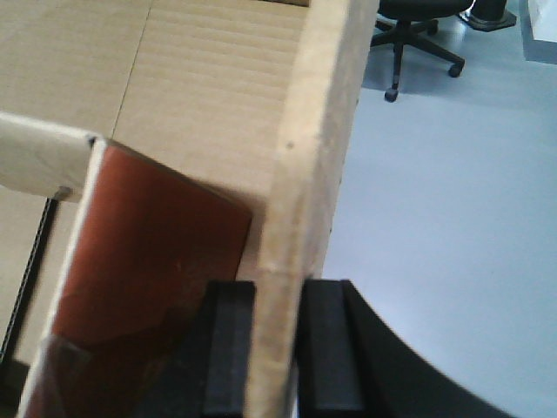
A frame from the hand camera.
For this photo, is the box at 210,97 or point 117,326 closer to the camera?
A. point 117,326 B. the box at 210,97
A
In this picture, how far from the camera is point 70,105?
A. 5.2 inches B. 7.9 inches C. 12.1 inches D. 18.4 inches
C
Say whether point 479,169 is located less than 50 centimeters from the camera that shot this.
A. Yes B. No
B
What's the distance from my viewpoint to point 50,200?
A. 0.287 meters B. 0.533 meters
A
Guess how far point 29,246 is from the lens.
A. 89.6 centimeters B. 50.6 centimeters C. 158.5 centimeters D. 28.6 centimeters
D
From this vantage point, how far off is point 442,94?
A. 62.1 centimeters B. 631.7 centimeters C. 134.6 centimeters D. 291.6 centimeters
C
